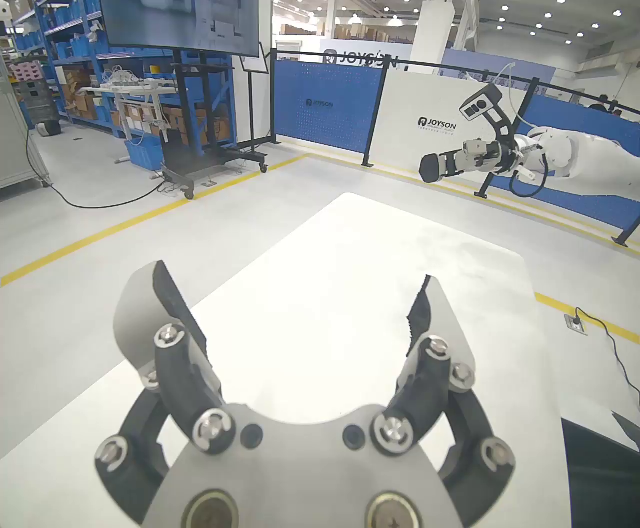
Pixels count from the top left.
| greater camera distance (the point at (387, 83), the point at (340, 148)) | the point at (340, 148) |
| nearer the camera, the point at (164, 181) or the point at (369, 75) | the point at (164, 181) |
| the point at (508, 208) z distance from camera | 256 centimetres |
| the point at (97, 153) observed depth | 277 centimetres |
| the point at (164, 181) distance from the point at (340, 148) | 227 centimetres |
| distance between the point at (97, 153) and the point at (428, 86) | 391 centimetres |
| the point at (428, 86) depth value | 242 centimetres |
